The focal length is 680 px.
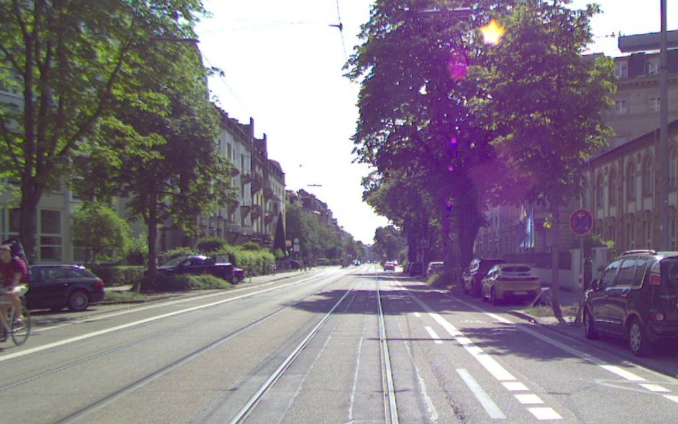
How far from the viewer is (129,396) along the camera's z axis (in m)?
7.76

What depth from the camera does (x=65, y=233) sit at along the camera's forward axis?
40.2m

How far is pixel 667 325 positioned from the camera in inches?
378

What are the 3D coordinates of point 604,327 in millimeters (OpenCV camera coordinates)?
(4816, 1988, 11767)

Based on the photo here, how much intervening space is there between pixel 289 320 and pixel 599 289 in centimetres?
783

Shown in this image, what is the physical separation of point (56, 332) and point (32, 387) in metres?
7.83

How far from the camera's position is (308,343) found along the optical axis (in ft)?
40.1

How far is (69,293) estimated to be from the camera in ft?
72.5

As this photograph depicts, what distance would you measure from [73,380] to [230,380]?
6.34 ft

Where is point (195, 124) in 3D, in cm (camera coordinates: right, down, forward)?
(-683, -405, 3530)

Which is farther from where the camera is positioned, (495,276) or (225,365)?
(495,276)

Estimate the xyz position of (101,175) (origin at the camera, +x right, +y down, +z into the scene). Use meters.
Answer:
(-10.89, -1.53, 34.22)

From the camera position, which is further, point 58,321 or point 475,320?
point 58,321

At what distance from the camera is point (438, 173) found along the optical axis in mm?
39330

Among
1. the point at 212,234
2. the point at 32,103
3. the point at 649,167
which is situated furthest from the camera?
the point at 212,234

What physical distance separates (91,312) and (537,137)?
14.1 meters

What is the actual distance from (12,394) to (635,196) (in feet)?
119

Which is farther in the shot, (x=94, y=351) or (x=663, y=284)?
(x=94, y=351)

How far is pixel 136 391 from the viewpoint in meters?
7.96

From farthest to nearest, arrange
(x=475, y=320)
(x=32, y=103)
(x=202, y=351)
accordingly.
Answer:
(x=32, y=103) > (x=475, y=320) > (x=202, y=351)

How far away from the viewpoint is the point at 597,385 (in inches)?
302

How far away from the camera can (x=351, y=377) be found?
8539 mm

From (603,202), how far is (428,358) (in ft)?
123
